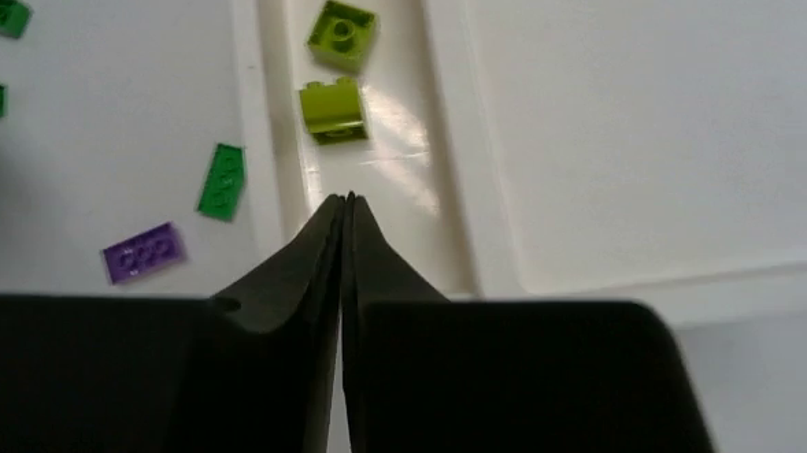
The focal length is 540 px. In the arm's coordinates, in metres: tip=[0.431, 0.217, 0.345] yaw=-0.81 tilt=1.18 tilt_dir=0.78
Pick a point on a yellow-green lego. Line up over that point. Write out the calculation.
Yellow-green lego: at (330, 106)
Where the gripper would land: (361, 242)
Error right in the picture ≈ -0.018 m
Error up in the picture ≈ 0.074 m
Picture right, in the arm's axes = (cos(yaw), sin(yaw)) = (cos(-0.81), sin(-0.81)) = (0.689, -0.724)
Picture up, in the arm's axes = (-sin(yaw), cos(yaw)) = (0.724, 0.689)
Move = error right × picture right + error up × picture up = -0.018 × (0.689, -0.724) + 0.074 × (0.724, 0.689) = (0.041, 0.064) m
New position = tip + move = (0.431, 0.217) + (0.041, 0.064) = (0.472, 0.281) m
Distance to move = √(0.041² + 0.064²) = 0.076 m
Lined up to begin with (within 0.02 m)? 0.076 ≥ 0.02, so no
